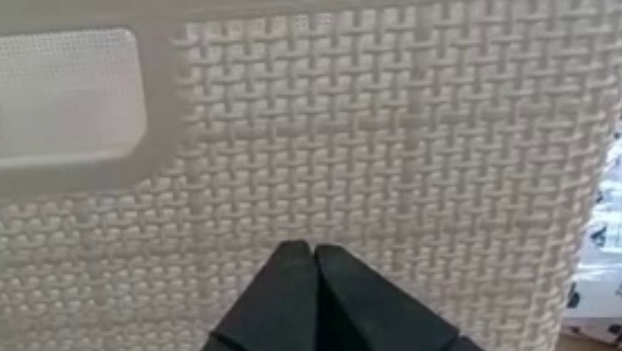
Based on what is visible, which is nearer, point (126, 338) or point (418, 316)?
point (418, 316)

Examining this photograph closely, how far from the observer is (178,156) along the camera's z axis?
11.7 cm

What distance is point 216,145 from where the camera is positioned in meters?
0.117

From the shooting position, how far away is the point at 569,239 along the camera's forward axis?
5.30 inches

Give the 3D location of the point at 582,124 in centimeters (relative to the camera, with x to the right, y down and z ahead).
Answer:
(4.4, -0.8, 12.3)

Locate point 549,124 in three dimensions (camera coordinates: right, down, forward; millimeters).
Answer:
(39, -8, 123)

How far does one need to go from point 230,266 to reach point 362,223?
24mm

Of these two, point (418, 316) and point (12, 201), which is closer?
point (418, 316)

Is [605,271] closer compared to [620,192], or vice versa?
[605,271]

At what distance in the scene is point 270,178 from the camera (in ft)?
0.398

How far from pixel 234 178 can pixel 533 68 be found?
5.1 cm

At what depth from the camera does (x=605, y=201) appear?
35.6 centimetres

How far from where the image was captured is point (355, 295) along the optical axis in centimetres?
8.7

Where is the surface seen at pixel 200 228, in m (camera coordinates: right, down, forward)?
(-0.019, 0.009, 0.124)

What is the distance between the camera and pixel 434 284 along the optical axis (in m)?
0.136

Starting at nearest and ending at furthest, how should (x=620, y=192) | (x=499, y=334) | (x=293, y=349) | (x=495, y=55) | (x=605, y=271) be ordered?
1. (x=293, y=349)
2. (x=495, y=55)
3. (x=499, y=334)
4. (x=605, y=271)
5. (x=620, y=192)

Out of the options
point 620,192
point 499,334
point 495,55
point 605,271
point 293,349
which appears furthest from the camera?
point 620,192

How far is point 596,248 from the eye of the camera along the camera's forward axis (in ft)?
1.059

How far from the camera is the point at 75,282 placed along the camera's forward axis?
5.00 inches

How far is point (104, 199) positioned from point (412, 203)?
5.2cm

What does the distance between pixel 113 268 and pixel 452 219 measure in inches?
2.34

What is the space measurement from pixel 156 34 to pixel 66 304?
0.176 feet

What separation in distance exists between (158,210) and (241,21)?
3.6 cm
